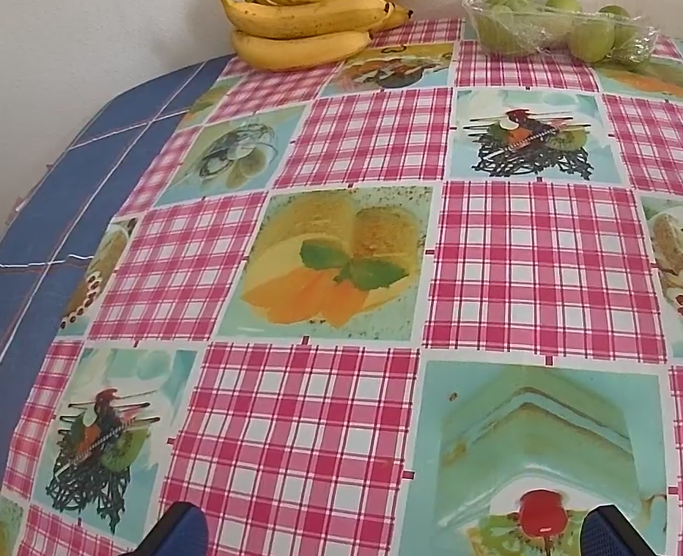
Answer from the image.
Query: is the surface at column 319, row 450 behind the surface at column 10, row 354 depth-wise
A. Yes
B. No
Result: B
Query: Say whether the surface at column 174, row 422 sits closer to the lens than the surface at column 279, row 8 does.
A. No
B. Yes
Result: B
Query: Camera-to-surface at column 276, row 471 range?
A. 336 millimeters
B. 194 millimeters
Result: B
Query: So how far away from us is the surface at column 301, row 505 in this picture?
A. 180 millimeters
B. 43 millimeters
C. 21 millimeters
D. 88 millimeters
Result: A
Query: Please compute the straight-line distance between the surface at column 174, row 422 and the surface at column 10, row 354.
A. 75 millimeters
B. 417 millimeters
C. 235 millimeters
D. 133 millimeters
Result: C
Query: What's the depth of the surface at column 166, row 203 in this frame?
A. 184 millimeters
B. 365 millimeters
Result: B
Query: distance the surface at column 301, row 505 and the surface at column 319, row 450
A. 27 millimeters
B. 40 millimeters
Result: A
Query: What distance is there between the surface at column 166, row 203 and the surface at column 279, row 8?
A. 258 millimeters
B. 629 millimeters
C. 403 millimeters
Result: A
